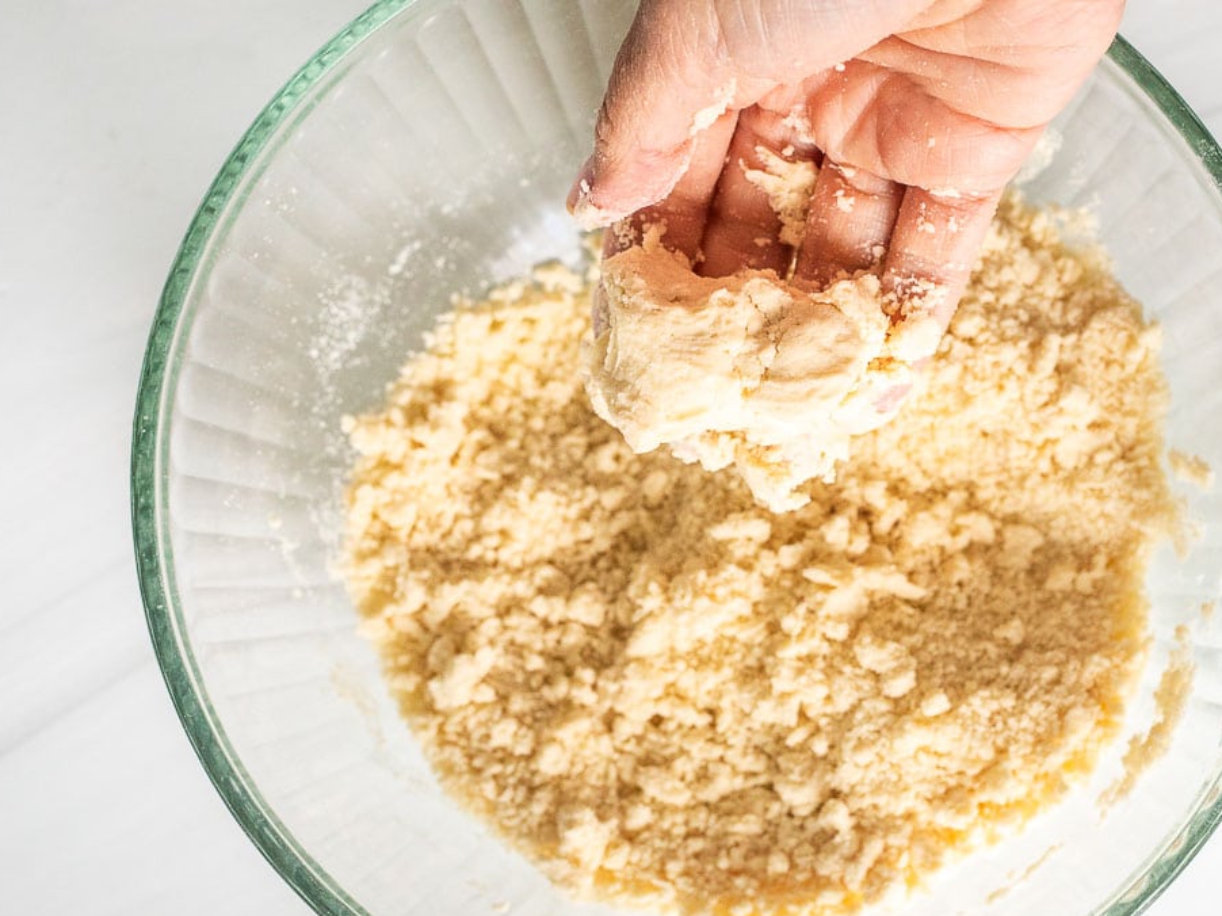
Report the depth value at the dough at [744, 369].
28.5 cm
